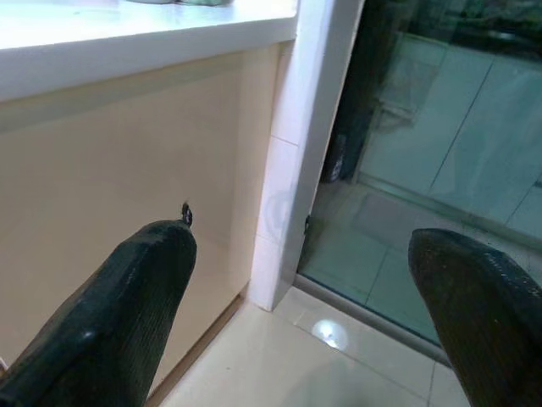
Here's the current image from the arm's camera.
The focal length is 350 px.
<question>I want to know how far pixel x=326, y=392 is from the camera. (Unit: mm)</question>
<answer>869 millimetres</answer>
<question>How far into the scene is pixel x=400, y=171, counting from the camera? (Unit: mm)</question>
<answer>888 millimetres</answer>
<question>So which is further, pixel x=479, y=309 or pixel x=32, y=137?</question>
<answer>Pixel x=32, y=137</answer>
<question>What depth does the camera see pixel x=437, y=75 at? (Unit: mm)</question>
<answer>776 millimetres</answer>
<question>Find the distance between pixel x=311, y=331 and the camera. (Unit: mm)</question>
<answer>995 millimetres</answer>
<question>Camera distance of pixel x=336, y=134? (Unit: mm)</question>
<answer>897 millimetres</answer>
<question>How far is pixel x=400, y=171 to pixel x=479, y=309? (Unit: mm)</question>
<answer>872 millimetres</answer>
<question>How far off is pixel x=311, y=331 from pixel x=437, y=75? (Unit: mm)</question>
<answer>750 millimetres</answer>
